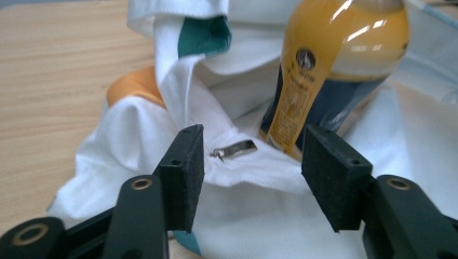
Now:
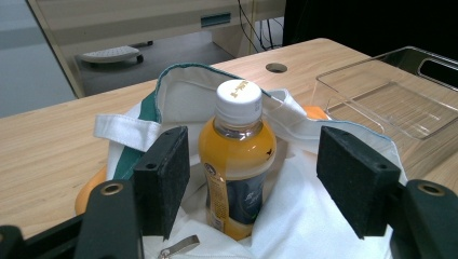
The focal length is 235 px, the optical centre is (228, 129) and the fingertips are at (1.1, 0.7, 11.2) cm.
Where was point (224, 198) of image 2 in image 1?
[302, 113]
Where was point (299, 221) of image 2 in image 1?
[391, 162]
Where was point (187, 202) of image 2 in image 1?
[234, 122]
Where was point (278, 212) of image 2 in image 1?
[360, 149]
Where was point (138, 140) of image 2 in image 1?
[207, 8]
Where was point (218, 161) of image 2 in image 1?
[327, 44]
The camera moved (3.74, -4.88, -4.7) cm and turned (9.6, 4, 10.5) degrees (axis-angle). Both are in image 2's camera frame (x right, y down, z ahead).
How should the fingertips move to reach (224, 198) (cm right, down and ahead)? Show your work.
In image 1: (302, 113)
Lens distortion: small
Without the rotation = (302, 113) rotated by (-9.6, -4, -10.5) degrees = (284, 141)
Shift in x = 284 - 224 = 60 px
Pixels from centre = 284 - 228 = 56 px
Depth = (focal length × move right - pixels from centre × move ahead) / shift = (235 × 3.74 - 56 × (-4.7)) / 60 = (878.9 - (-263.2)) / 60 = 1142.1 / 60 = 19.0 cm
Right of the camera = (x - centre x) × depth / focal length = (224 - 228) × 19.0 / 235 = -0.3 cm
Down from the camera = (y - centre y) × depth / focal length = (198 - 129) × 19.0 / 235 = 5.6 cm
Offset = (right, down, depth) - fingertips = (-0.3, 5.6, 19.0) - (1.1, 0.7, 11.2) = (-1.4, 4.9, 7.8) cm
Would closing now pinch that exact spot? no
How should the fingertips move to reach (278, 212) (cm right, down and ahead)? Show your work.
In image 1: (360, 149)
Lens distortion: small
Without the rotation = (360, 149) rotated by (-9.6, -4, -10.5) degrees = (347, 165)
Shift in x = 347 - 278 = 69 px
Pixels from centre = 347 - 228 = 119 px
Depth = (focal length × move right - pixels from centre × move ahead) / shift = (235 × 3.74 - 119 × (-4.7)) / 69 = (878.9 - (-559.3)) / 69 = 1438.2 / 69 = 20.8 cm
Right of the camera = (x - centre x) × depth / focal length = (278 - 228) × 20.8 / 235 = 4.4 cm
Down from the camera = (y - centre y) × depth / focal length = (212 - 129) × 20.8 / 235 = 7.3 cm
Offset = (right, down, depth) - fingertips = (4.4, 7.3, 20.8) - (1.1, 0.7, 11.2) = (3.3, 6.6, 9.6) cm
Would closing now pinch that exact spot? no
